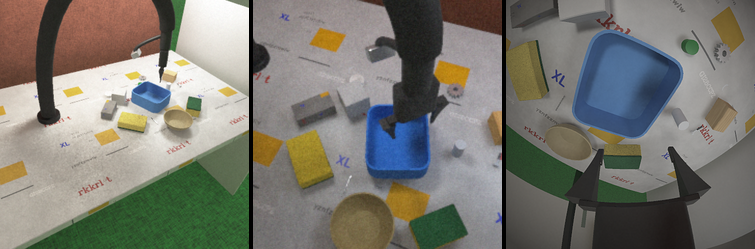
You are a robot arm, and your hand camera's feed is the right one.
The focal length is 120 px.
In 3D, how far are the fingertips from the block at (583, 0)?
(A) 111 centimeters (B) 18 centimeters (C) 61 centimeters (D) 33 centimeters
B
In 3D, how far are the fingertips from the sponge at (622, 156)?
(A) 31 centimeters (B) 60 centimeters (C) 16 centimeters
C
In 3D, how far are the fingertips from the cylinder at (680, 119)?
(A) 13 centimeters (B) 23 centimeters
A
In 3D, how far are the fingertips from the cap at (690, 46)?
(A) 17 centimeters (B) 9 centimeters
A
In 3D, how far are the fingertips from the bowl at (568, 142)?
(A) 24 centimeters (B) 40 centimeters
A
